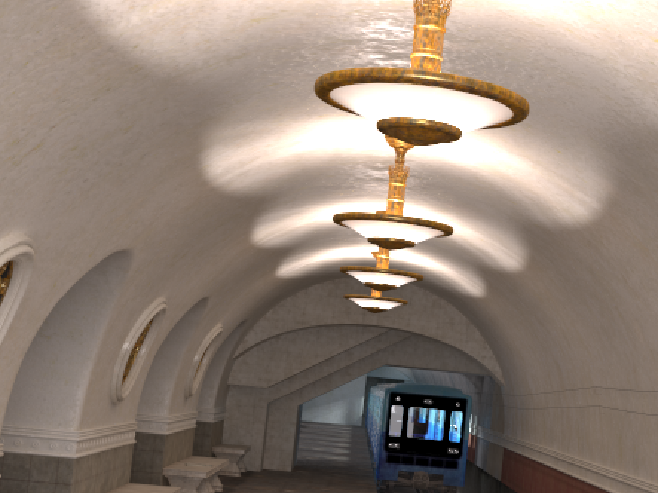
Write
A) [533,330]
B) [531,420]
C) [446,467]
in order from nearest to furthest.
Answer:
1. [533,330]
2. [531,420]
3. [446,467]

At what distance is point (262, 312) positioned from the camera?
2449 centimetres

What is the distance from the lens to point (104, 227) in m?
10.1

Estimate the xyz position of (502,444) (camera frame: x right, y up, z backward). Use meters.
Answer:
(3.45, -3.95, -25.90)

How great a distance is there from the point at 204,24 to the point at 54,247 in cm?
277

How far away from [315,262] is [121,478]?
21.8 ft

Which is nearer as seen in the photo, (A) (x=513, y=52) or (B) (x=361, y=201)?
(A) (x=513, y=52)

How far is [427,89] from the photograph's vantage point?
5.79 m

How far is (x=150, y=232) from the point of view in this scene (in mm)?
11535

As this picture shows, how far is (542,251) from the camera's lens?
13.9m

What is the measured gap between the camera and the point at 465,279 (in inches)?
801

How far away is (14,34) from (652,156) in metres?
4.21

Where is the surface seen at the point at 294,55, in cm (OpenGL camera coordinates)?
(-20, 117, -823)

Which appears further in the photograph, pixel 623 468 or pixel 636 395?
pixel 623 468

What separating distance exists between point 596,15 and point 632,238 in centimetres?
410

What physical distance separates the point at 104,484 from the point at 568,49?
28.5 ft

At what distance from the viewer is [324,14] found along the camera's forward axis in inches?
293

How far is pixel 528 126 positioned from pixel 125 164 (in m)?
2.83

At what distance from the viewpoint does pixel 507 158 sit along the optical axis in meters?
10.8

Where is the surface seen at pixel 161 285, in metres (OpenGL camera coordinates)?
(-1.71, -0.41, -13.90)

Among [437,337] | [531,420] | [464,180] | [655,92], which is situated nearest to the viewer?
[655,92]

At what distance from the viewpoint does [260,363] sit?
26132 millimetres

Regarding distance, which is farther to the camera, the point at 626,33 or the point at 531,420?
the point at 531,420
